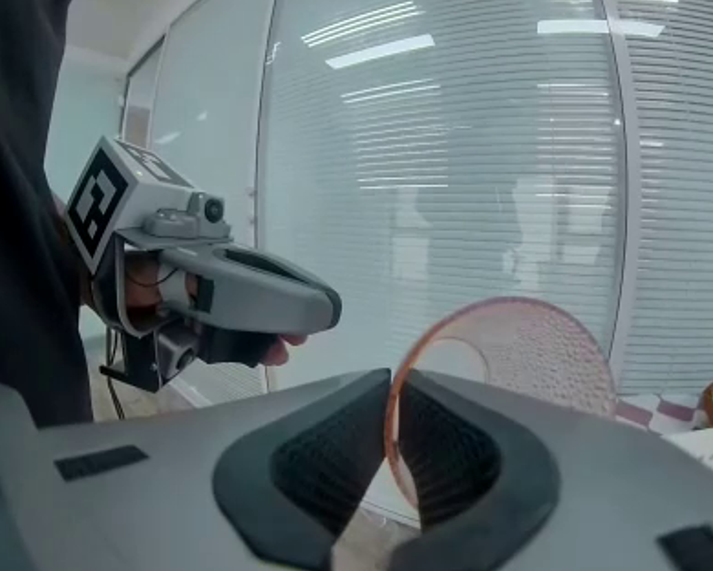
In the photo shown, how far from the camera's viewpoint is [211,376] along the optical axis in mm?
1394

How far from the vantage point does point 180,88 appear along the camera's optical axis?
3.759ft

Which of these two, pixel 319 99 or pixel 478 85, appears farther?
pixel 319 99

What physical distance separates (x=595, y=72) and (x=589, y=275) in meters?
0.476

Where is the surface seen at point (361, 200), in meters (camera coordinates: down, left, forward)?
(-0.236, -0.009, 0.745)

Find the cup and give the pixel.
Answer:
(523, 344)

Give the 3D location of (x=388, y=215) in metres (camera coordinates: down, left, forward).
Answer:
(-0.187, -0.083, 0.713)

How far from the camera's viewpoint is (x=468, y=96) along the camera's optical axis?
52.7 centimetres

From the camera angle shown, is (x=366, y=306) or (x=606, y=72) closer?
(x=606, y=72)

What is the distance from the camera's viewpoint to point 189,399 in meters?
1.640

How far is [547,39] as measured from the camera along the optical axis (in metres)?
0.387

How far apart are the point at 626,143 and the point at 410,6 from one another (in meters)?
0.681

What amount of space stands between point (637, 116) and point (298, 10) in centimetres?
111.5

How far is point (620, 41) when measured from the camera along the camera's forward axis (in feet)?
0.939

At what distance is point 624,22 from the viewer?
26.4cm

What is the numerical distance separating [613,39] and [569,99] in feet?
0.646

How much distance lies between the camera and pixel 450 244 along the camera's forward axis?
0.646 metres

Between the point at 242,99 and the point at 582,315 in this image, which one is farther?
the point at 242,99
